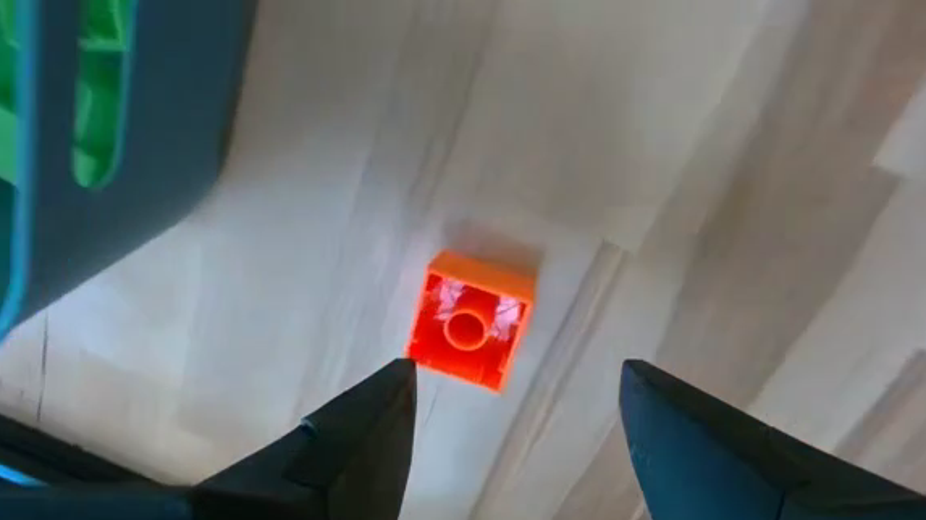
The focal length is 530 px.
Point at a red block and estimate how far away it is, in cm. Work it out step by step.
Location: (471, 323)
Opposite edges: (450, 375), (490, 256)
Span in the image = √((490 - 450)² + (375 - 256)²) = 126 px
Physical span ≈ 4.0 cm
Distance from the camera = focal length × physical span / span in the image = 530 × 4.0 / 126 = 16.8 cm
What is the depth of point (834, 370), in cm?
16.2
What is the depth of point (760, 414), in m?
0.17
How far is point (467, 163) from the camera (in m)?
0.16
